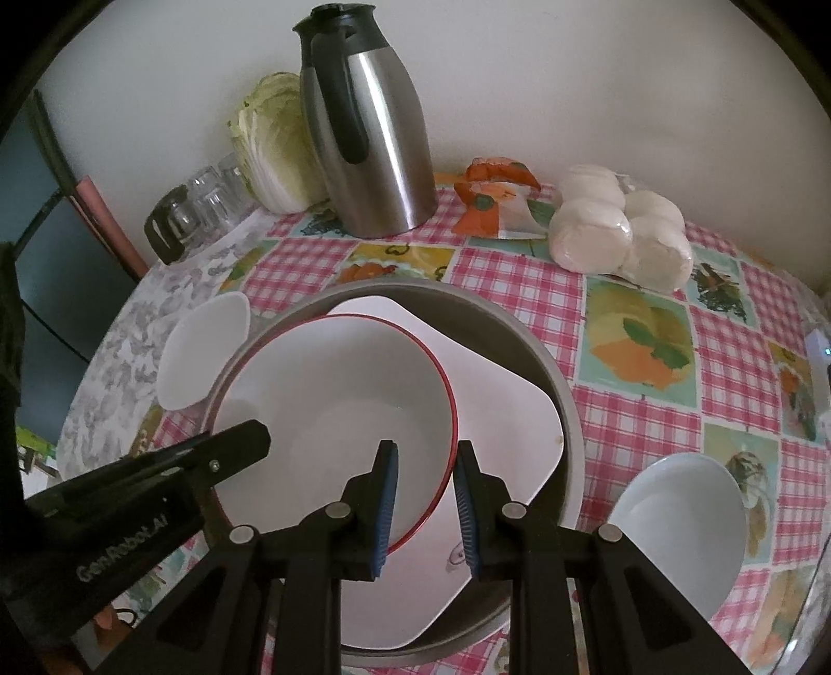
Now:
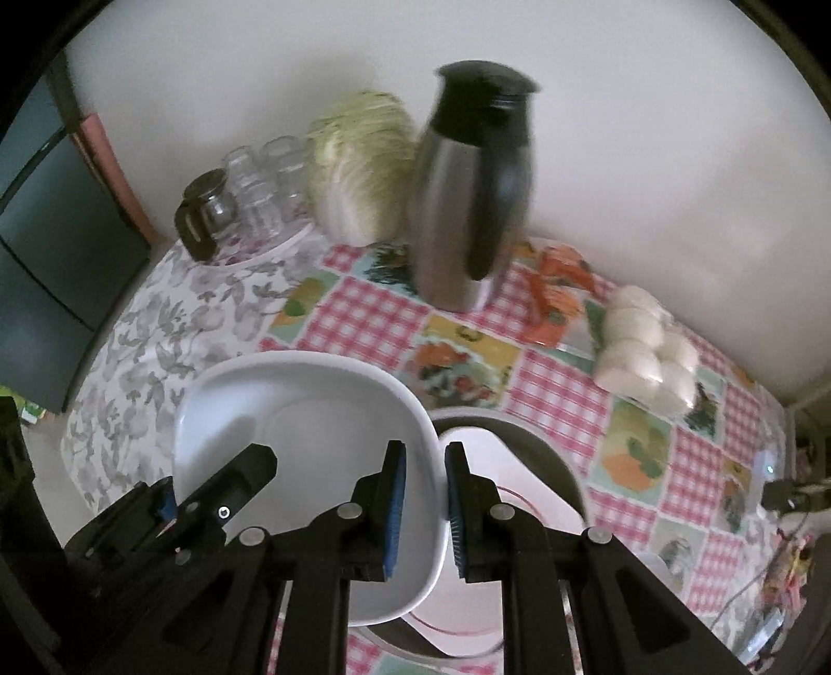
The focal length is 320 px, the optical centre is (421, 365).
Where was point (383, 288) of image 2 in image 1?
[316, 238]
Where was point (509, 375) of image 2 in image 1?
[442, 273]
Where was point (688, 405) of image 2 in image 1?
[690, 260]
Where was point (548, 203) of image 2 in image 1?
[472, 128]
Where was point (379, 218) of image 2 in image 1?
[302, 177]
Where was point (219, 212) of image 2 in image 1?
[185, 220]
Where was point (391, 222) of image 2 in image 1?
[316, 181]
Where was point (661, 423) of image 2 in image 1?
[667, 303]
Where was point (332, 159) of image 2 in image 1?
[245, 131]
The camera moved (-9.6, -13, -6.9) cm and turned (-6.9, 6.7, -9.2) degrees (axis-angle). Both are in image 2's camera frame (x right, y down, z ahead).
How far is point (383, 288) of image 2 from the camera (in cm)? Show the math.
In image 1: (316, 238)
Lens distortion: too large to triangulate
Depth ≈ 39.8 cm
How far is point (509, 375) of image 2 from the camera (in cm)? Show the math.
In image 1: (442, 273)
Lens distortion: small
With the camera's turn undone = (442, 273) rotated by (6.9, -6.7, 9.2) degrees = (423, 232)
Parallax in y = 232 − 375 = -143 px
Pixels from centre = 232 − 365 = -133 px
Depth = (focal length × move down − pixels from centre × move ahead) ÷ parallax = (320 × (-13) − (-133) × (-6.9)) ÷ (-143) = (-4160 − 917.7) ÷ (-143) = -5077.7 ÷ (-143) = 35.5 cm
